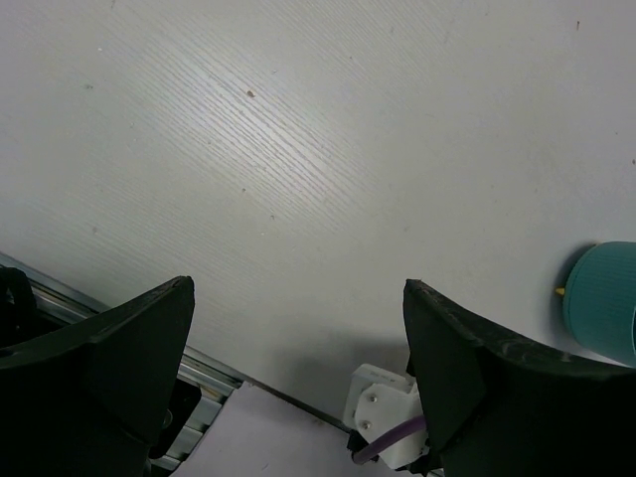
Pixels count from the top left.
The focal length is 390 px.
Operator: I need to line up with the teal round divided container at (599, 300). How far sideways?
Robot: right: 33.3 cm
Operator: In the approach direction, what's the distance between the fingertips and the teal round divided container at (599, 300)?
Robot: approximately 14.7 cm
